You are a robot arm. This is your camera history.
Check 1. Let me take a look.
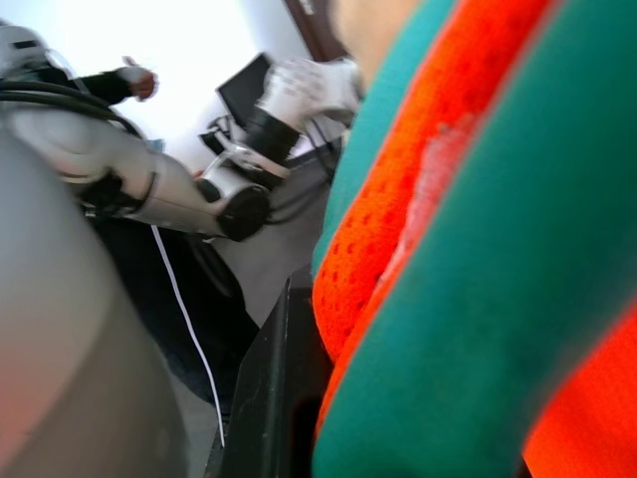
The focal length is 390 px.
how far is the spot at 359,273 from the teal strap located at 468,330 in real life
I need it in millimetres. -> 18
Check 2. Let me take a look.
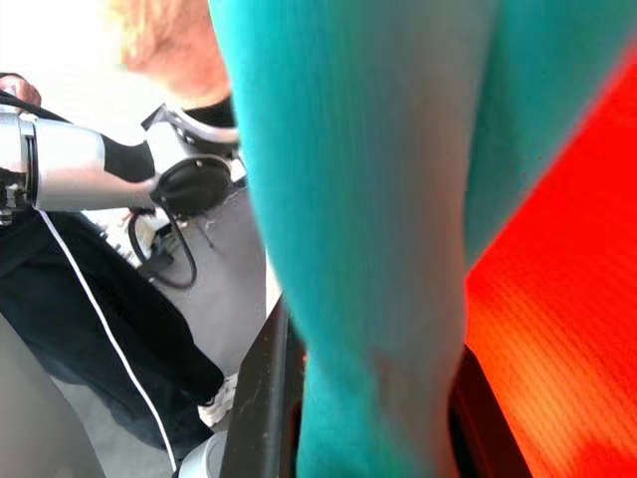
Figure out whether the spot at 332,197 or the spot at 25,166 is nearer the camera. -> spot at 332,197
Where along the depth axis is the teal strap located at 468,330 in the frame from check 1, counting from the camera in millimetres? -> 53
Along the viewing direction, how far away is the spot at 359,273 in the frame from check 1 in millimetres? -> 63
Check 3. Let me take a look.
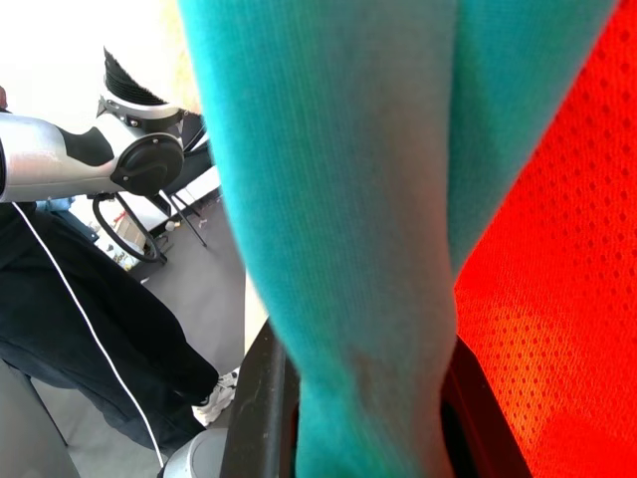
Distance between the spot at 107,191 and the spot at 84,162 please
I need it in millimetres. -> 36
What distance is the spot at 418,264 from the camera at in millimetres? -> 59
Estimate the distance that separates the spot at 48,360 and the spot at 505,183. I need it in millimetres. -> 983
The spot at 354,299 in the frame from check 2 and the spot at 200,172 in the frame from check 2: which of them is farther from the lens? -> spot at 200,172 in the frame from check 2
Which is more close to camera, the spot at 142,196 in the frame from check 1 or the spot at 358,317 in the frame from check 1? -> spot at 358,317 in the frame from check 1
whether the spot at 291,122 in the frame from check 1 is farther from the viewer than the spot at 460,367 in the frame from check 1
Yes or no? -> yes
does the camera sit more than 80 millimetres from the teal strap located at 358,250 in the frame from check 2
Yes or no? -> no
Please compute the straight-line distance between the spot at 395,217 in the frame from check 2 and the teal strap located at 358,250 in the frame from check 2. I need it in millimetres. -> 8
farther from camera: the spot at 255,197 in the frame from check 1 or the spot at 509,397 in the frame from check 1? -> spot at 255,197 in the frame from check 1
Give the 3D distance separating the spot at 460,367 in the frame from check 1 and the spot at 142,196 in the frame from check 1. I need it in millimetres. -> 346
